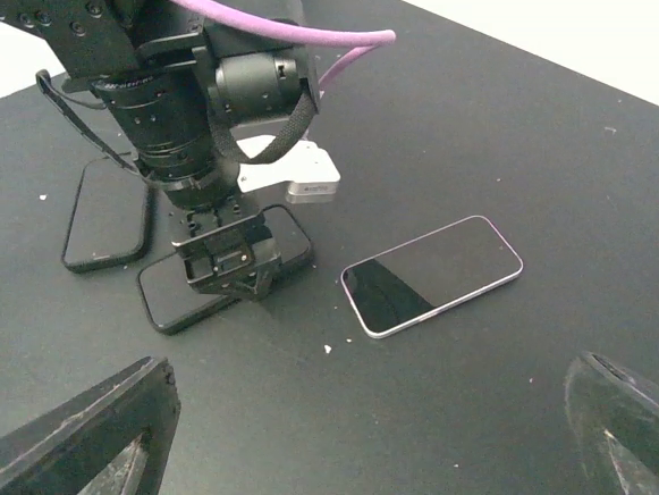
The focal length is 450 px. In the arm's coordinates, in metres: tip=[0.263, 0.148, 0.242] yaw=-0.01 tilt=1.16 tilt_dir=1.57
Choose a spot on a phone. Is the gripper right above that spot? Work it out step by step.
Phone: at (416, 279)
Going straight down, the gripper lands: below the picture
Error right in the picture ~ 0.035 m
Error up in the picture ~ 0.174 m
Picture right, in the arm's axes = (cos(yaw), sin(yaw)) = (cos(-0.01), sin(-0.01)) = (1.000, -0.010)
Picture up, in the arm's axes = (-sin(yaw), cos(yaw)) = (0.010, 1.000)
Move = error right * picture right + error up * picture up = 0.035 * (1.000, -0.010) + 0.174 * (0.010, 1.000) = (0.037, 0.174) m
New position = tip + move = (0.263, 0.148) + (0.037, 0.174) = (0.300, 0.322) m
Length of the move = sqrt(0.037**2 + 0.174**2) = 0.178 m
Lined up (within 0.02 m)? 0.178 >= 0.02, so no
